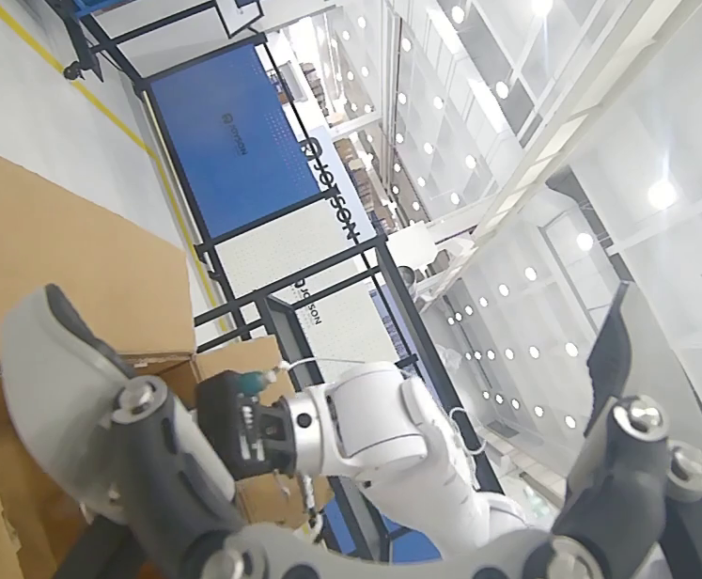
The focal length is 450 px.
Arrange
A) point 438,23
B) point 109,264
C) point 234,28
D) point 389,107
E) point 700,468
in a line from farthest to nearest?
point 389,107 → point 438,23 → point 234,28 → point 109,264 → point 700,468

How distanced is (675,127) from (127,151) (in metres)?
4.993

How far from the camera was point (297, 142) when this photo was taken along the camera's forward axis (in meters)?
3.370

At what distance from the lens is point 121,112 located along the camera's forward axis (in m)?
2.990

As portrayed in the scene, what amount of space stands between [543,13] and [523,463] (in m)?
6.088

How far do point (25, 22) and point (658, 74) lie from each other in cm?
525.5

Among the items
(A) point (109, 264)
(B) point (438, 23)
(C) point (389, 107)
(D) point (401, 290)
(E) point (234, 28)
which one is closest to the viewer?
(A) point (109, 264)

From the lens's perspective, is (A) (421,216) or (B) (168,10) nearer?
(B) (168,10)

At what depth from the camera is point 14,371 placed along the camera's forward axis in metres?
0.090

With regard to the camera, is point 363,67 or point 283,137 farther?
point 363,67

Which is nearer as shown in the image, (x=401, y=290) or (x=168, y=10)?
(x=401, y=290)

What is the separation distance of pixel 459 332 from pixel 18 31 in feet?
21.687

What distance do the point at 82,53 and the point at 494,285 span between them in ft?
20.598

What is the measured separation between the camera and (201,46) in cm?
342.8

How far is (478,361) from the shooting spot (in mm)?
7375

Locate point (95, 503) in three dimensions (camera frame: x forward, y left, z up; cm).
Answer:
(8.6, 4.7, -3.9)

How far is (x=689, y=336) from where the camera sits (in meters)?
4.806

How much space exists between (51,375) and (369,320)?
10.474 feet

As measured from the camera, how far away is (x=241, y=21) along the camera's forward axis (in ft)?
9.780

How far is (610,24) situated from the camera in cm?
397.5

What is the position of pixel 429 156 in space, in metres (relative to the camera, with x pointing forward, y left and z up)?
(6.656, -1.187, 2.010)

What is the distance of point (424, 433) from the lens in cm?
42.3

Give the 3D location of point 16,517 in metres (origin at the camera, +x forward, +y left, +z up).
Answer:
(0.400, 0.285, -0.194)
